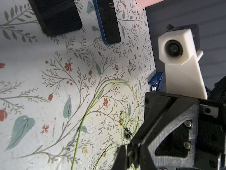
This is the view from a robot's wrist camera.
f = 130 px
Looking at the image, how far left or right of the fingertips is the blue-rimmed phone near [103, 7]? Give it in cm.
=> Left by 6.5 cm
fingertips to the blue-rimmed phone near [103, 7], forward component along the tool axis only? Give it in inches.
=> Roughly 10.5 in
